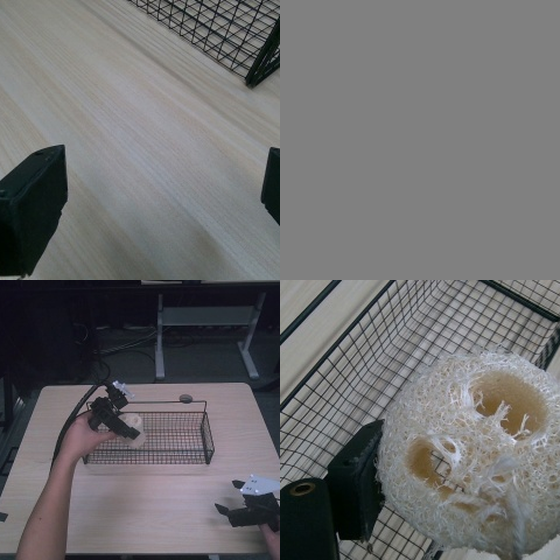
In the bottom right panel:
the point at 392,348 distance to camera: 282mm.
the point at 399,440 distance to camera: 66mm.
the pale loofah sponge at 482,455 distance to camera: 59mm.
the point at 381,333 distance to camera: 276mm.
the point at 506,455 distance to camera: 58mm.
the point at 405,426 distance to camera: 66mm.
